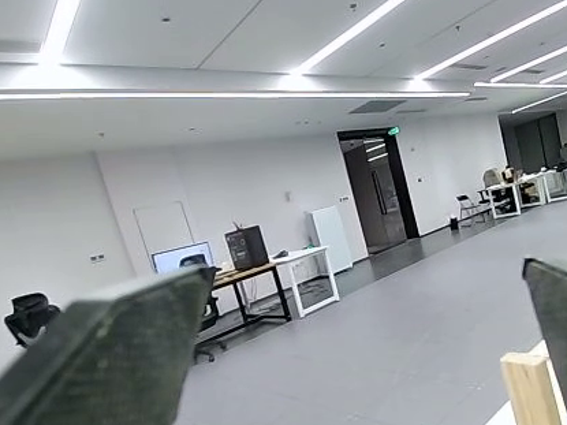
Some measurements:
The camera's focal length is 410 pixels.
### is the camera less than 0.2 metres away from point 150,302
Yes

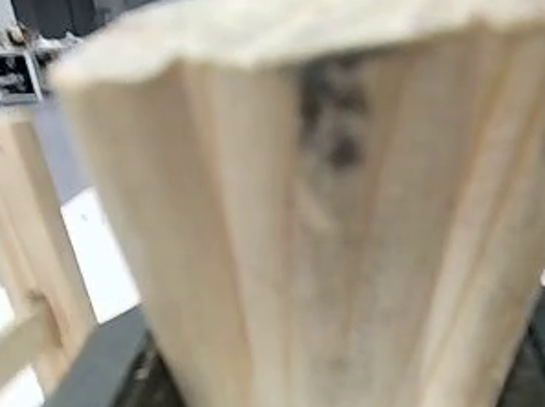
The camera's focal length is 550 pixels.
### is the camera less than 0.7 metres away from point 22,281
Yes

